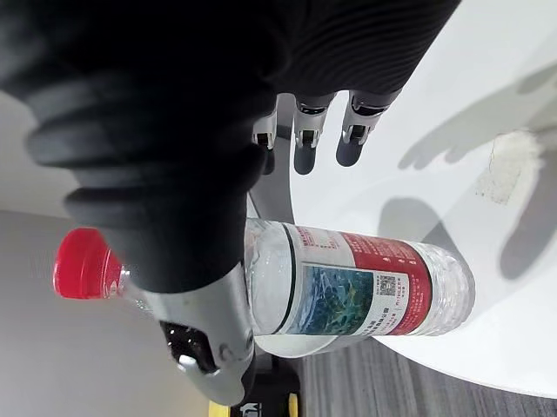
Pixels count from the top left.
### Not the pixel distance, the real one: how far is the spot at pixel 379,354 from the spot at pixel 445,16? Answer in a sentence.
It comes to 41.3 inches.

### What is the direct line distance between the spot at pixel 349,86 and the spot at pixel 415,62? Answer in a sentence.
It comes to 0.7 inches.

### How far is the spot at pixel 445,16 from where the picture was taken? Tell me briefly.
Looks like 2.0 inches.

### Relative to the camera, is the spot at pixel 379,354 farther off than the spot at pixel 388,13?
Yes.

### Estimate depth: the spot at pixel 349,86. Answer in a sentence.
Its depth is about 2.8 inches.

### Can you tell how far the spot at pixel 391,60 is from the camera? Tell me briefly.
Depth: 2.4 inches.

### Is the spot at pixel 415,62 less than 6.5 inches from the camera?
Yes.

